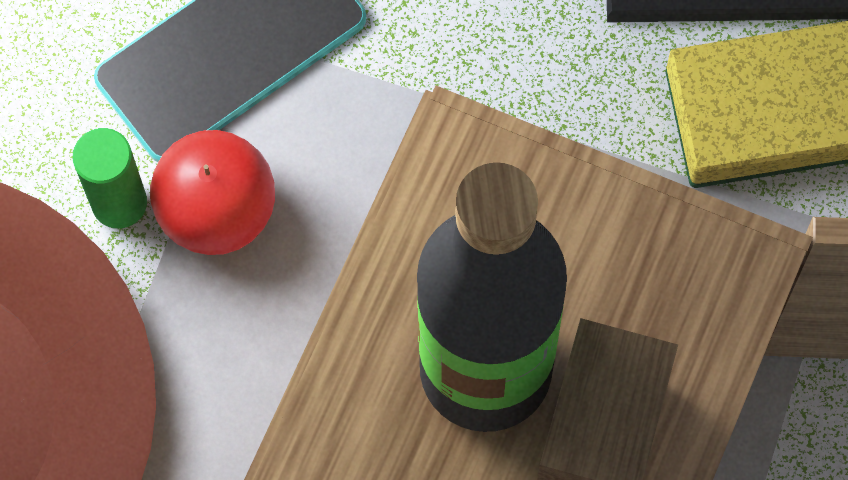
Question: Is the point at (296, 347) in excess of 0.66 m from the lens?
Answer: yes

Question: The bottle @ (490, 303) is how far from the camera?
Answer: approximately 0.98 m

Question: Order the phone @ (218, 62) and the point at (470, 152) by distance to the camera: which is closest?
Answer: the point at (470, 152)

